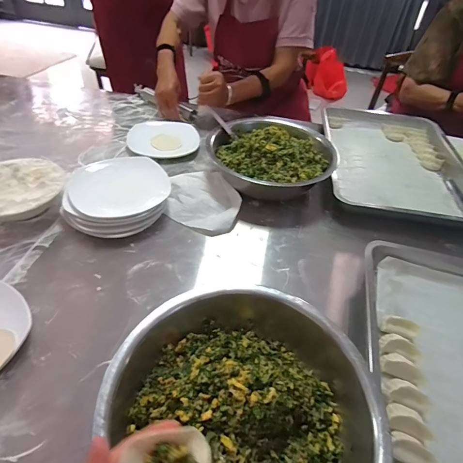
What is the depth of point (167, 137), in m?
0.84
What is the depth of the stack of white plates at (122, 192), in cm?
61.7
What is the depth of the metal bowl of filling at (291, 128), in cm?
73.8
